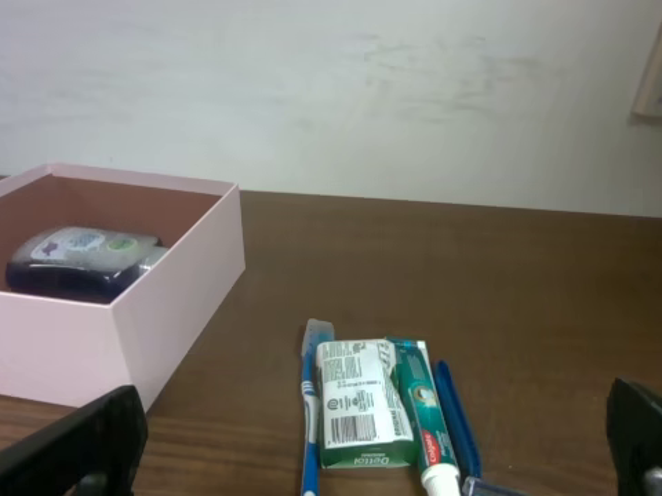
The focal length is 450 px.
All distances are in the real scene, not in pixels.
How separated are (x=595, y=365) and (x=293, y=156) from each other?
429 mm

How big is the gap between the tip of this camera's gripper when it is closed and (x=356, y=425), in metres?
0.177

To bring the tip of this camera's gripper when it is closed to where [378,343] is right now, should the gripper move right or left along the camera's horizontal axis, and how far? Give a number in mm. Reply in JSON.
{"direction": "right", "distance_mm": 28}

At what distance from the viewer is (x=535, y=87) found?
1.757 feet

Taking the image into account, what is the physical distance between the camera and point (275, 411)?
303mm

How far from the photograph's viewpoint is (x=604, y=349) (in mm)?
362

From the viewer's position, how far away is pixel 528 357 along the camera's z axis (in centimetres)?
35.2

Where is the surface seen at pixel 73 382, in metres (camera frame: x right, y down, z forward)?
(-0.156, 0.082, 0.282)

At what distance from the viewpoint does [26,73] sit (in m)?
0.578

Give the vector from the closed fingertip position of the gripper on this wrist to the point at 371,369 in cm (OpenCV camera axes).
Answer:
(2.1, 4.5, 19.7)

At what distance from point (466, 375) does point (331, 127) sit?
0.369 meters

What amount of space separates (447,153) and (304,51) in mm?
223

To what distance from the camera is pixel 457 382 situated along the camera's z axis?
327 millimetres

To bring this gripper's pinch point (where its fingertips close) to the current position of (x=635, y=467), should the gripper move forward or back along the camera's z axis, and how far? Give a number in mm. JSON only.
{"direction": "back", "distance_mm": 20}

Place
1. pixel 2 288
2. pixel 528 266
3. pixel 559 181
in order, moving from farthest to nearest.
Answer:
pixel 559 181
pixel 528 266
pixel 2 288

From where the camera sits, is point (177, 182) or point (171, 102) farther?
point (171, 102)

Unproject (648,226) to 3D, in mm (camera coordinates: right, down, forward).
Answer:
(433, -29, 577)

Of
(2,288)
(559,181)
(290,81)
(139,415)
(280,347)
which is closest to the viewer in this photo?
(139,415)

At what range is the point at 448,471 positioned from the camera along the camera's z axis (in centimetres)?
24.1

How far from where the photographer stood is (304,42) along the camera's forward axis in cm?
53.3

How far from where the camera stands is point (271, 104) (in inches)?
22.56

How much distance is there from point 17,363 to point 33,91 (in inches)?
17.77

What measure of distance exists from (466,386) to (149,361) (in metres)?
0.219

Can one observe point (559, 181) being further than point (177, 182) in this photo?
Yes

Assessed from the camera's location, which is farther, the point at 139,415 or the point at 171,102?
the point at 171,102

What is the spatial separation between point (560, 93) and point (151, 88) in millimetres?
513

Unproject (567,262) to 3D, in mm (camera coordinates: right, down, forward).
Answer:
(267, 16, 486)
